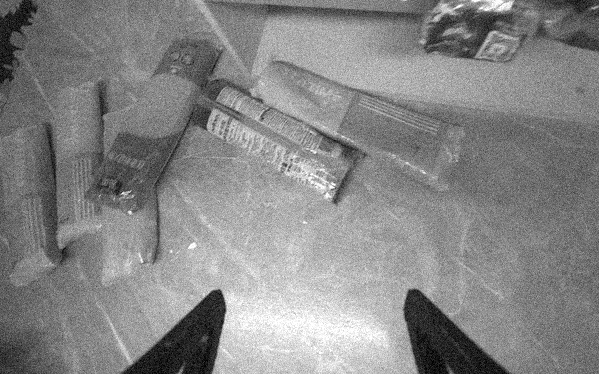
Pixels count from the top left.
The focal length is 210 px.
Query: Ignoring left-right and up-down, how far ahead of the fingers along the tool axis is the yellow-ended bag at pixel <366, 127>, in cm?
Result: approx. 21.7cm
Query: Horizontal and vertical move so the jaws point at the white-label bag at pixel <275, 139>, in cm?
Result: left: 4.8cm, then up: 0.4cm
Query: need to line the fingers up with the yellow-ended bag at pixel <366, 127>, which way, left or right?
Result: right
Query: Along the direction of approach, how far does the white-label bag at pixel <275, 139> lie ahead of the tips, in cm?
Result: approx. 22.5cm
